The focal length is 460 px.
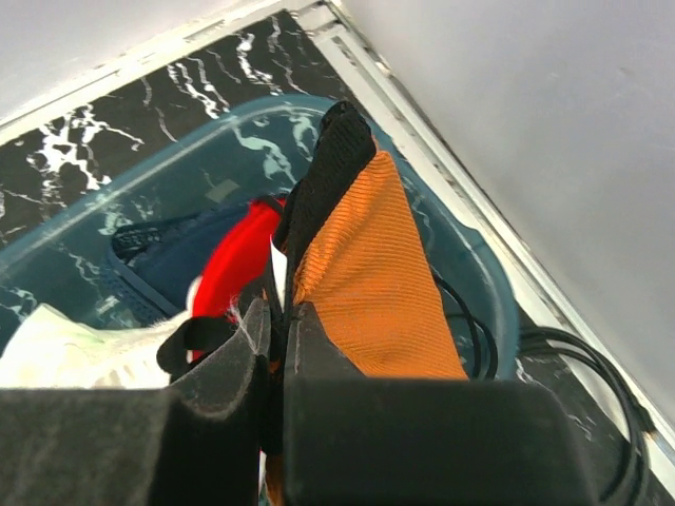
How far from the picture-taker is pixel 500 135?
0.378 metres

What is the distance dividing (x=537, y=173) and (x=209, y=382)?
0.349m

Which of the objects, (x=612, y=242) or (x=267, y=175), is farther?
(x=267, y=175)

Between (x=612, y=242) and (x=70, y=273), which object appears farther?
(x=612, y=242)

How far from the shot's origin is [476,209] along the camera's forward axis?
1.361 ft

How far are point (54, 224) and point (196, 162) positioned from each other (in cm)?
9.8

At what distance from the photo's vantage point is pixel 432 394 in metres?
0.034

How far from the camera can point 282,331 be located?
122 millimetres

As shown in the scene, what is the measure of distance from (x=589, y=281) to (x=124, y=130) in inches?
16.17

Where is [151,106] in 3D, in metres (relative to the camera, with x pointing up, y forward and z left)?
(0.131, 0.399, 0.167)

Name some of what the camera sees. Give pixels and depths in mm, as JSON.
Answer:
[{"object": "blue bin", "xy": [177, 169], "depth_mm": 299}, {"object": "bra", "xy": [367, 274], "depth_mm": 151}]

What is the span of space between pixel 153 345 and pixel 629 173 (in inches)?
12.51

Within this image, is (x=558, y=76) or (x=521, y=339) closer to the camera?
(x=558, y=76)

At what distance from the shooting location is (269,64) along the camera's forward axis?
1.393 ft

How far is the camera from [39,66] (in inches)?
14.73

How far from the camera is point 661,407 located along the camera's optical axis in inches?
14.31

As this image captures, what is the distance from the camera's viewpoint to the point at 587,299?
0.386 metres

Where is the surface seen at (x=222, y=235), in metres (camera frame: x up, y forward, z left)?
(0.012, 0.302, 0.078)
